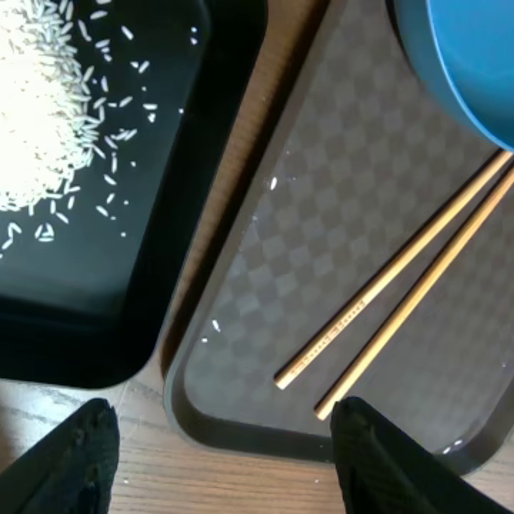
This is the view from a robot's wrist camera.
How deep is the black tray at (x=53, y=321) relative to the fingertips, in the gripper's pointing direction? Along the tool axis, the black tray at (x=53, y=321) sits beyond the tool tip by 4.8 in.
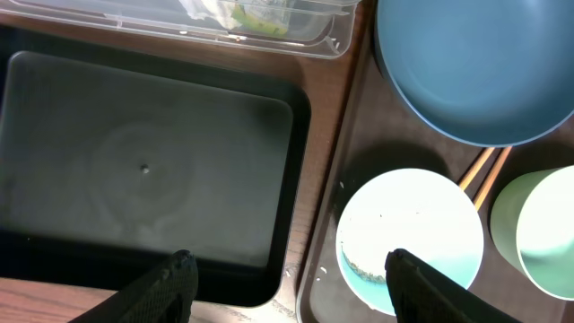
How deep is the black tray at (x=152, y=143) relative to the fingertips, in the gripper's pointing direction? Along the tool axis, the black tray at (x=152, y=143) sits beyond the tool tip by 6.9 in.
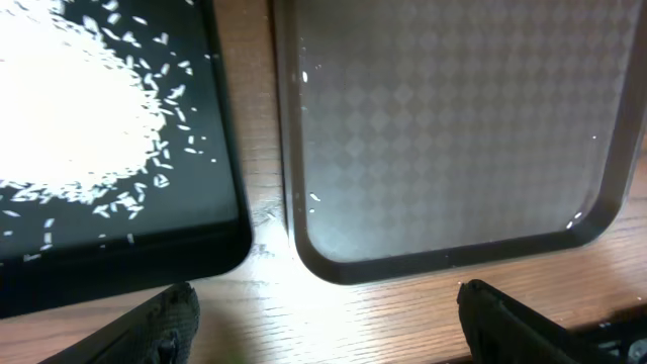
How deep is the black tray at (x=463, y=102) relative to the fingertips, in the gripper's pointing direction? Along the tool axis, the black tray at (x=463, y=102) sits beyond the tool tip by 6.9 in.
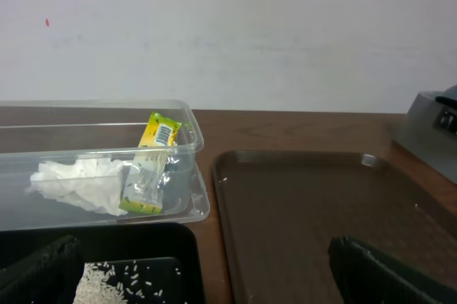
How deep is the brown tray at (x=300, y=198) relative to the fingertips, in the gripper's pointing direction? Along the tool axis, the brown tray at (x=300, y=198) sits beyond the tool tip by 9.5 in.
